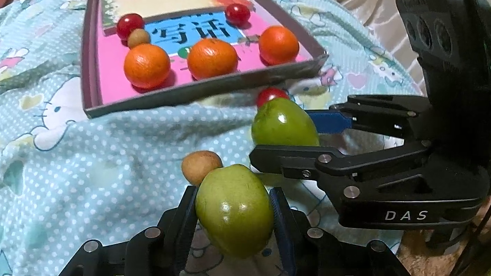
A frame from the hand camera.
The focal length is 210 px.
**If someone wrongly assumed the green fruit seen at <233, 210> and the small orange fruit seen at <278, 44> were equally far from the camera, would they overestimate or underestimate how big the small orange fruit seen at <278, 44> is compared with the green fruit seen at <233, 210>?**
underestimate

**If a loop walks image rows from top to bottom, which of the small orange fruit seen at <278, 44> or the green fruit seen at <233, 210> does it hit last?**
the green fruit

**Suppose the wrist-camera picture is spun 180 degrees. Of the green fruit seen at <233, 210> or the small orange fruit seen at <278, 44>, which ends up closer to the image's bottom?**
the small orange fruit

